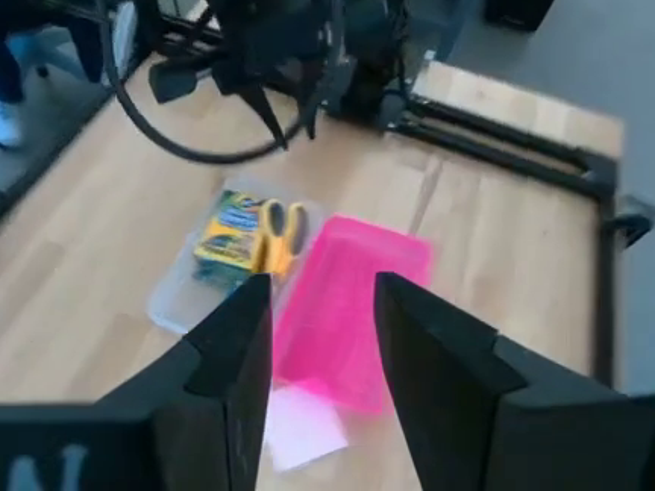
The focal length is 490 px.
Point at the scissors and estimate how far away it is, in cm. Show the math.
Location: (282, 225)
Endpoints: (284, 206), (284, 278)
Size in the image = 278 − 206 = 72 px
True size ≈ 8.7 cm
Depth = focal length × true size ÷ size in the image = 490 × 8.7 ÷ 72 = 59.2 cm
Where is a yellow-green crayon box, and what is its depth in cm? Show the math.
Location: (229, 246)
Endpoints: (207, 222), (260, 236)
Size in the image = √((260 − 207)² + (236 − 222)²) = 55 px
True size ≈ 6.6 cm
Depth = focal length × true size ÷ size in the image = 490 × 6.6 ÷ 55 = 58.8 cm
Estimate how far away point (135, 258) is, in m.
0.592
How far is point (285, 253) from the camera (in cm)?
58.1
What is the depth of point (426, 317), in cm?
8.3
